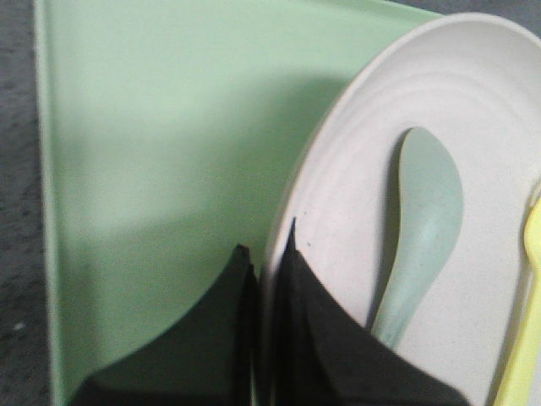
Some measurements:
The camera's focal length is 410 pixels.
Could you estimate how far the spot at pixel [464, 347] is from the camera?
19.8 cm
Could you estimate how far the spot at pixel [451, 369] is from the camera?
19.4 cm
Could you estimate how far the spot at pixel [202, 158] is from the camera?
20.5 cm
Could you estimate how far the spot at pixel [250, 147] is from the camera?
22.0 cm
